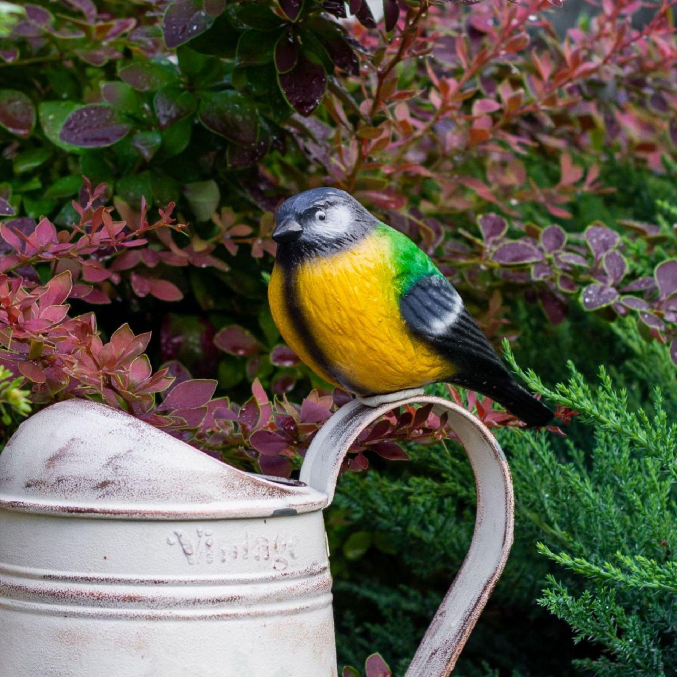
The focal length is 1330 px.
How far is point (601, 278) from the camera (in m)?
0.734
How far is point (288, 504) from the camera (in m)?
0.504
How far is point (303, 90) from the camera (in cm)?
63.1
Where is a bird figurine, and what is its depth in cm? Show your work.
Position in the image: (378, 309)
Edge pixels: (274, 230), (540, 425)
Size in pixels = sqrt((540 - 274)**2 + (425 - 230)**2) = 330 px
Physical size ~ 13.0 cm
Depth = focal length * physical size / size in pixels = 1330 * 13.0 / 330 = 52.4 cm
